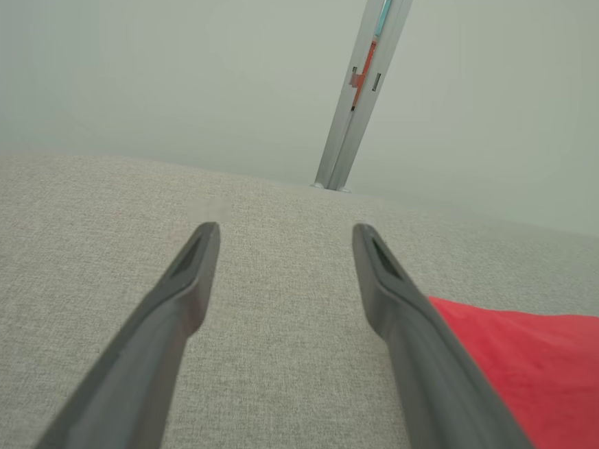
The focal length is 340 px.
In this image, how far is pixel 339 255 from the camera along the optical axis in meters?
0.327

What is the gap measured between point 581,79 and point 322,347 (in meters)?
0.859

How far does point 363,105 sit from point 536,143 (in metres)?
0.429

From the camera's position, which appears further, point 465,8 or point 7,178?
point 465,8

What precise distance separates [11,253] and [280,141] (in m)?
0.564

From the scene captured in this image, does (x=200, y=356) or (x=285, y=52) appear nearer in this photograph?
(x=200, y=356)

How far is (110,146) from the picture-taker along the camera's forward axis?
69.4cm

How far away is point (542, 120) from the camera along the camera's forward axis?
0.763m

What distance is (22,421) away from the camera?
155 millimetres

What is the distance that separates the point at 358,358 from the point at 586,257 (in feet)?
1.475

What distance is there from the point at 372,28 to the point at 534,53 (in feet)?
1.123

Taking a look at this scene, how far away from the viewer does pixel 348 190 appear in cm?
81.2

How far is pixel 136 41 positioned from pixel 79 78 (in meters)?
0.144

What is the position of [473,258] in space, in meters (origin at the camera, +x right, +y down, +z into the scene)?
(0.196, 0.038, 0.387)

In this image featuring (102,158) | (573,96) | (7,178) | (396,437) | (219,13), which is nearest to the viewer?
(396,437)

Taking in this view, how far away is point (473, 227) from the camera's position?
475 millimetres

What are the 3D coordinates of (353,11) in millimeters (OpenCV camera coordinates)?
(100, -395, 606)

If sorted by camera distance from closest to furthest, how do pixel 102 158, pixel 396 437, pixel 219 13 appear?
pixel 396 437
pixel 102 158
pixel 219 13

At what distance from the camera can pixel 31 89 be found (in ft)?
2.022

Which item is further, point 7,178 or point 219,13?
point 219,13

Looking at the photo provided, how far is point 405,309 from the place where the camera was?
0.077 m

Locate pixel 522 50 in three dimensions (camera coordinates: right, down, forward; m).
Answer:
(0.450, -0.352, 0.675)

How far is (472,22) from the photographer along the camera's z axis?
638 mm
